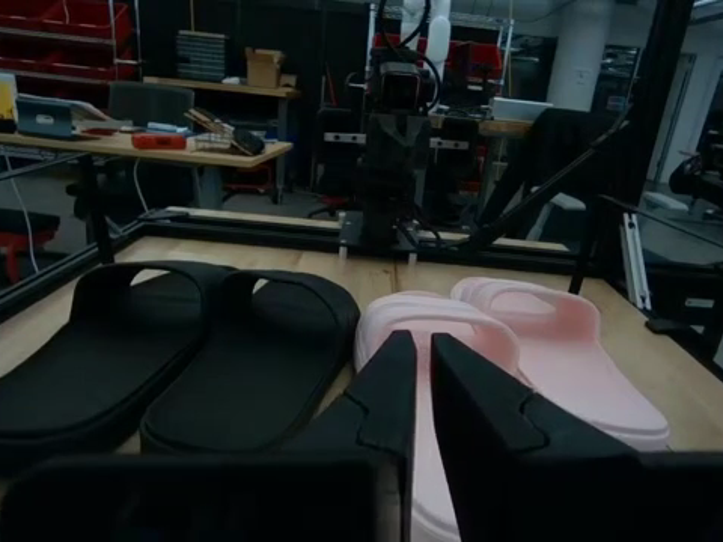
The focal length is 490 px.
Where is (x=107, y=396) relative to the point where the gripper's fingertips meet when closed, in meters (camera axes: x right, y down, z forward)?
(-0.153, 0.049, 0.162)

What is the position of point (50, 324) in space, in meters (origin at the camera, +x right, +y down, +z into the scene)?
(-0.306, 0.053, 0.487)

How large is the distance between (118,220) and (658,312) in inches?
96.29

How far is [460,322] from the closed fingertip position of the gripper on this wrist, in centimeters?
22.2

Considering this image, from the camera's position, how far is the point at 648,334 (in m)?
0.59

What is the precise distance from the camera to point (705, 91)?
12.943 feet

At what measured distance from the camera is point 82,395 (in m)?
0.27

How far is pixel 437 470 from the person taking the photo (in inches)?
10.86

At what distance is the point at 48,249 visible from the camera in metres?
2.65

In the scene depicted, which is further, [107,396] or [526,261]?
[526,261]

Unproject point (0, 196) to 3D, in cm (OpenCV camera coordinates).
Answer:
(-202.2, -41.8, 278.1)

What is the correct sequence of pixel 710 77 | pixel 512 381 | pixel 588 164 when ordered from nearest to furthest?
pixel 512 381 < pixel 588 164 < pixel 710 77

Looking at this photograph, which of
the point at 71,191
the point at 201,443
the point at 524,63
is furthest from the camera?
the point at 524,63

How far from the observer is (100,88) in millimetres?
4376

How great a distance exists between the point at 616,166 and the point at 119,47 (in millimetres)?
4745

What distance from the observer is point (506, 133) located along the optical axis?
2436 millimetres

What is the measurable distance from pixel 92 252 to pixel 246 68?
181.55 inches

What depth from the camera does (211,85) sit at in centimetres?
454.6

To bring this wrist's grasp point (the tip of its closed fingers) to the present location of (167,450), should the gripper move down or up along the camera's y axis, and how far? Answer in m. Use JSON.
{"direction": "down", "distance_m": 0.069}

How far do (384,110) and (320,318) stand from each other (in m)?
0.30

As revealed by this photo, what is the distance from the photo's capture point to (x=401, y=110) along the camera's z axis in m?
0.58

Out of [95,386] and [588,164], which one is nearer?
[95,386]

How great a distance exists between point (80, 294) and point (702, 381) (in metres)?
0.58

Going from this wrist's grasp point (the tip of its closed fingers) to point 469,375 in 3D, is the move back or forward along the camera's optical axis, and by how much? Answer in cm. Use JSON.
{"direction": "back", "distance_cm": 2.8}

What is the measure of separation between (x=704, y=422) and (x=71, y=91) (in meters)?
5.20

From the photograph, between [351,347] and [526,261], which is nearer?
[351,347]

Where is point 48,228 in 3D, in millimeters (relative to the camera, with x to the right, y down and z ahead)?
(-1584, -217, 2511)
